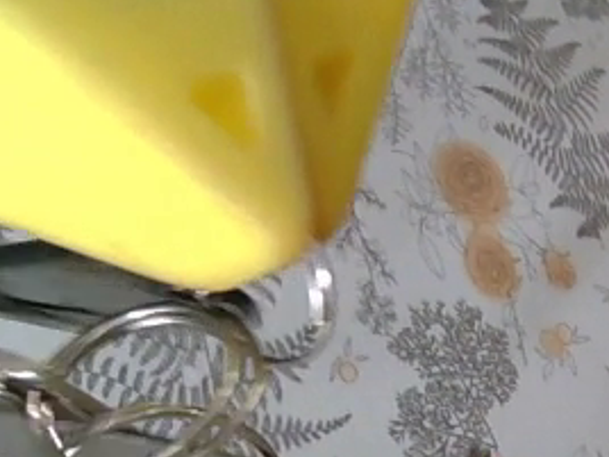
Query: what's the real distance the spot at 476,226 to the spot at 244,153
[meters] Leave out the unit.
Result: 0.326
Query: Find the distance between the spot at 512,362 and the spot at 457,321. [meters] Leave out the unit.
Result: 0.029
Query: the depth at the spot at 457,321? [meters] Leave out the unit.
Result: 0.355
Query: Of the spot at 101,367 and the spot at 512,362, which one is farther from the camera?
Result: spot at 512,362
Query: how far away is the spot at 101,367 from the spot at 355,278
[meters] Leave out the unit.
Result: 0.101
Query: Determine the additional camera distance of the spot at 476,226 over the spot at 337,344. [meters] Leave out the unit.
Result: 0.056
